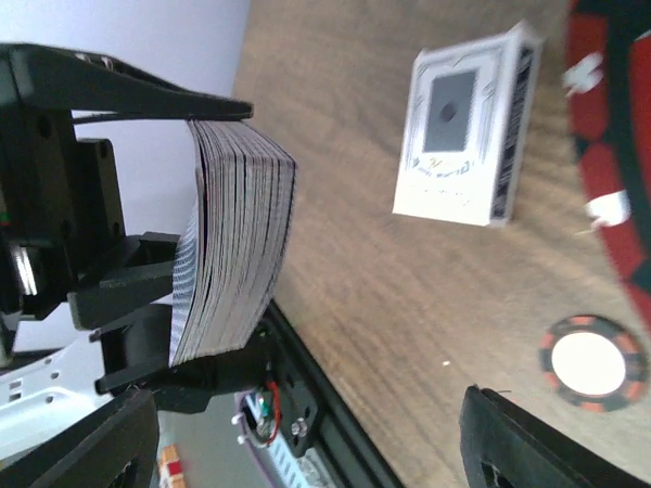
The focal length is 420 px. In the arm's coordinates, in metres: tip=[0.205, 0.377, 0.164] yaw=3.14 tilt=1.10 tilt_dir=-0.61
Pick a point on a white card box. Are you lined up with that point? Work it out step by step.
White card box: at (473, 87)
Spot straight below the gripper: (611, 363)
Error right in the picture ≈ -0.042 m
Error up in the picture ≈ 0.130 m
Picture right, in the arm's axes = (cos(yaw), sin(yaw)) = (cos(3.14), sin(3.14)) = (-1.000, 0.002)
Picture up, in the arm's axes = (-sin(yaw), cos(yaw)) = (-0.002, -1.000)
Move = error right * picture right + error up * picture up = -0.042 * (-1.000, 0.002) + 0.130 * (-0.002, -1.000) = (0.042, -0.130) m
Target = tip + move = (0.205, 0.377) + (0.042, -0.130) = (0.247, 0.247) m
Length of the move = sqrt(0.042^2 + (-0.130)^2) = 0.137 m
Lined up (within 0.02 m)? 0.137 >= 0.02, so no
